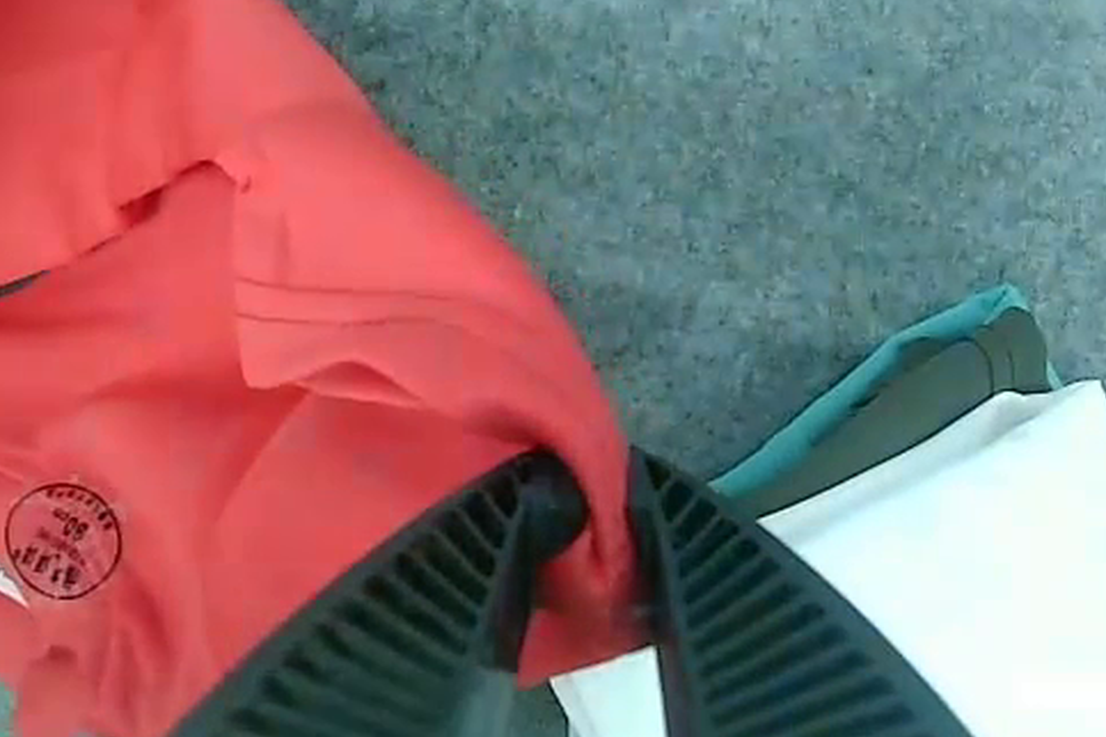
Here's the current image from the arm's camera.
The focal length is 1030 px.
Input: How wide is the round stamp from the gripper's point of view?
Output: Around 24 millimeters
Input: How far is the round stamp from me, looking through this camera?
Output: Around 208 millimeters
